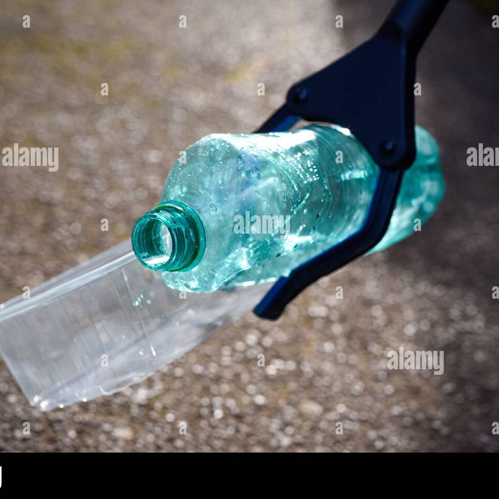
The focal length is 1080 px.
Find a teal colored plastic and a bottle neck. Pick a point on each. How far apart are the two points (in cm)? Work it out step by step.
Teal colored plastic: at (281, 203), depth ≈ 50.0 cm
Bottle neck: at (169, 238), depth ≈ 48.5 cm
Offset across the image ≈ 5.3 cm
Depth offset = 50.0 - 48.5 = 1.5 cm
Distance = sqrt(offset across the image^2 + depth offset^2) = sqrt(5.3^2 + 1.5^2) = 5.5 cm
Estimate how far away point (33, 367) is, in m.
0.556
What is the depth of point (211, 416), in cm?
73.2
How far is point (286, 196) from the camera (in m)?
0.504
